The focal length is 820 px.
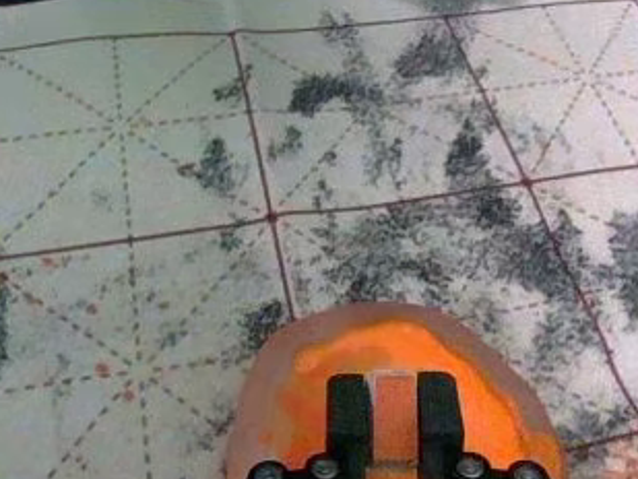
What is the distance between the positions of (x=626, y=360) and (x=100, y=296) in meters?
0.172

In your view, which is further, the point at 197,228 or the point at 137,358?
the point at 197,228

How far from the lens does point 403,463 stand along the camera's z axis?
153 mm

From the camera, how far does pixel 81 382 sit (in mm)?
252

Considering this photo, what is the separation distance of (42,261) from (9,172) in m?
0.041

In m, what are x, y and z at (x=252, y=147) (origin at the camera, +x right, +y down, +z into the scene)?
(-0.025, -0.035, 0.308)

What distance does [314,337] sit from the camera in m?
0.249

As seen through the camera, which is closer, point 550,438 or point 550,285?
point 550,438

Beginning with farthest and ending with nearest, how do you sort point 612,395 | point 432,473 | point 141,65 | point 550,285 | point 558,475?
1. point 141,65
2. point 550,285
3. point 612,395
4. point 558,475
5. point 432,473

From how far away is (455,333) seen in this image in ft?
0.826

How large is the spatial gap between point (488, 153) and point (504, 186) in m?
0.017

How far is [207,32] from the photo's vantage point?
34.4 cm

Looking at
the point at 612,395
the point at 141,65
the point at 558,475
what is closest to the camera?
the point at 558,475

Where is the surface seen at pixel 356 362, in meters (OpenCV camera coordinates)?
(0.011, 0.036, 0.246)

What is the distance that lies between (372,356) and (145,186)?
107 millimetres

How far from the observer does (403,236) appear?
0.290 m

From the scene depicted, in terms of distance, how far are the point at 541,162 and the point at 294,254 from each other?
0.347ft

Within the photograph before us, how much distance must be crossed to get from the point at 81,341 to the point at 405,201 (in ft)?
0.396

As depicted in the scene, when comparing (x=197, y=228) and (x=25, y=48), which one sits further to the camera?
(x=25, y=48)

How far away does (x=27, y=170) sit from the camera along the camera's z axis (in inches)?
11.69

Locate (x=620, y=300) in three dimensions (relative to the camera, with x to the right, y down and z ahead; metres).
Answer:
(0.103, 0.021, 0.278)

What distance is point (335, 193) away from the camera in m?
0.299

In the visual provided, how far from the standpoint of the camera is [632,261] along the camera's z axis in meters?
0.287
